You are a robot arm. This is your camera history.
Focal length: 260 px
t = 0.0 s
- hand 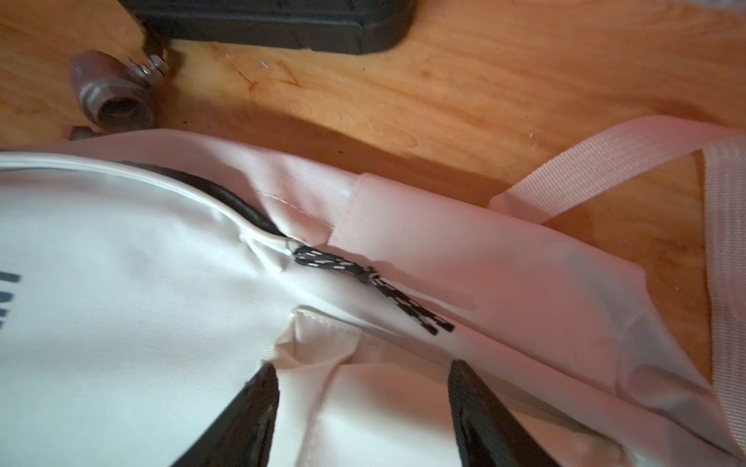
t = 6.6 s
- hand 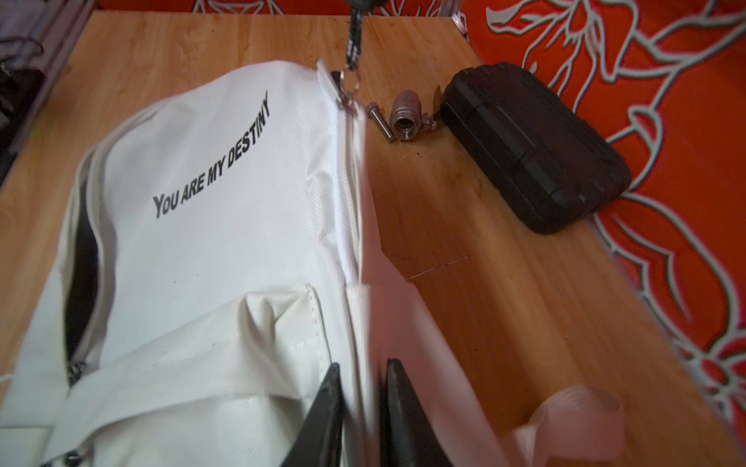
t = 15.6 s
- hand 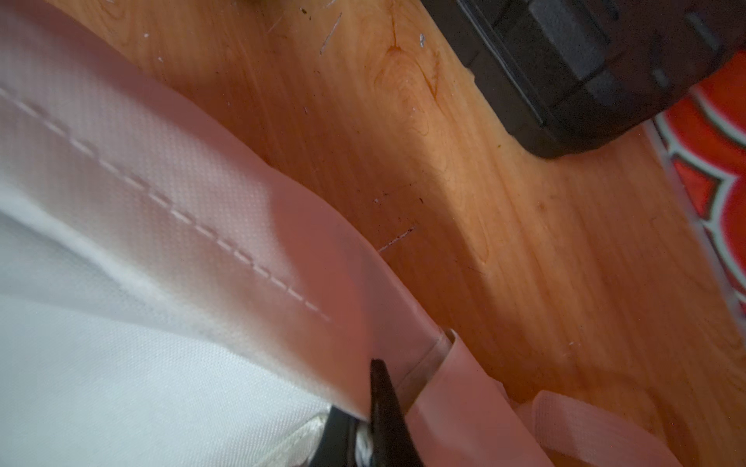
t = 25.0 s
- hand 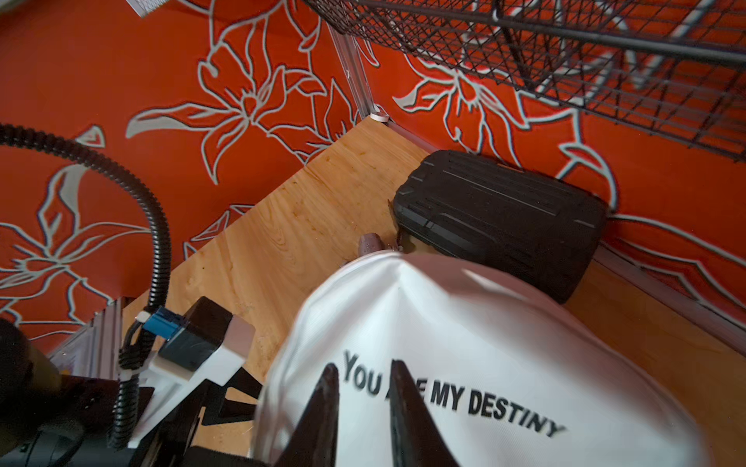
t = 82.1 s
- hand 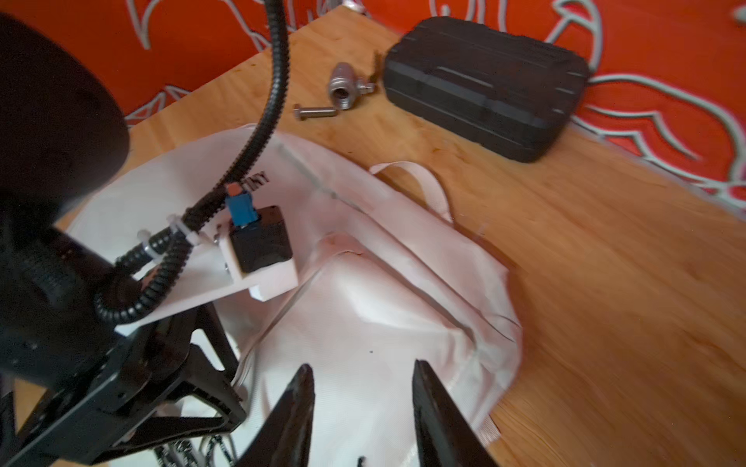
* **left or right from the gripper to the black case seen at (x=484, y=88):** Right.
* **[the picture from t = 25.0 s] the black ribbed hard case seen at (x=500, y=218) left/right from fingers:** 17.5 cm to the right.
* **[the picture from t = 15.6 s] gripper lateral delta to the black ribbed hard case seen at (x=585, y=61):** 10.3 cm to the right.
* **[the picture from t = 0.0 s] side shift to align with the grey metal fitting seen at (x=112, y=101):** 19.6 cm to the left.
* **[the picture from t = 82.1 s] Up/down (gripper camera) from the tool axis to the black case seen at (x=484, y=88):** Up.
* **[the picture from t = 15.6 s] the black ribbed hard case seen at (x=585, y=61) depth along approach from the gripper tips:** 7.6 cm.
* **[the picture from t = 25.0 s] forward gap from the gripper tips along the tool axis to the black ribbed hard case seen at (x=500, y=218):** 23.6 cm.
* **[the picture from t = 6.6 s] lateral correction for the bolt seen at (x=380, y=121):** Right.
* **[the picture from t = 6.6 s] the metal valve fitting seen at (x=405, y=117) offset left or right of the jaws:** 6.1 cm to the right.
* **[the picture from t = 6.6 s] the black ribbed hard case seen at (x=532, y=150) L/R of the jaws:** Right.
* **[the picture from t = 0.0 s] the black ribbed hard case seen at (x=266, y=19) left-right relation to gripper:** Left.
